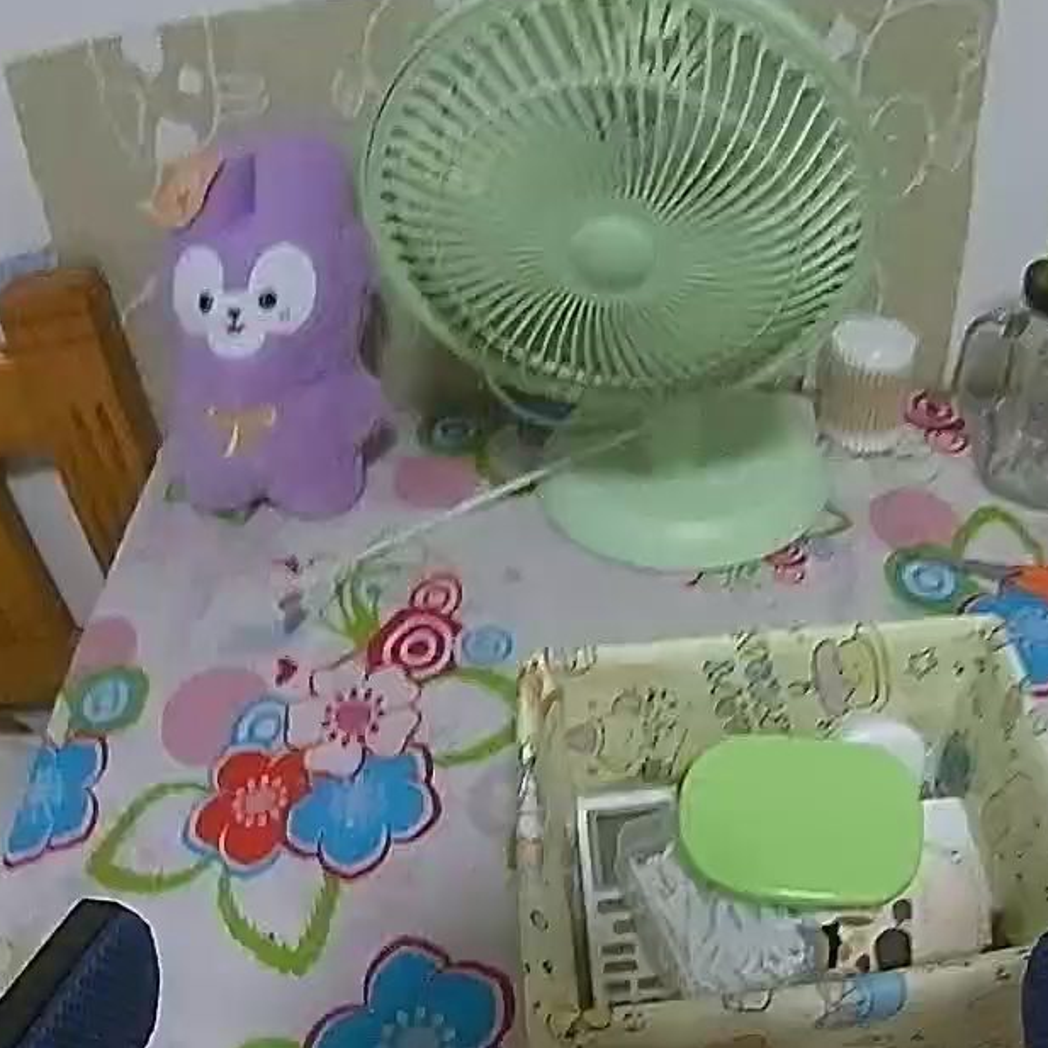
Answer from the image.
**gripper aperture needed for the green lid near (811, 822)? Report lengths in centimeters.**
9

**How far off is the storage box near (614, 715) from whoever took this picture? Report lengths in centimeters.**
42

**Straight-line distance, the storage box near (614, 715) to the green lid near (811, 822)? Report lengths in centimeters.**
9

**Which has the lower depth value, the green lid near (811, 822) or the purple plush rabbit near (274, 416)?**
green lid

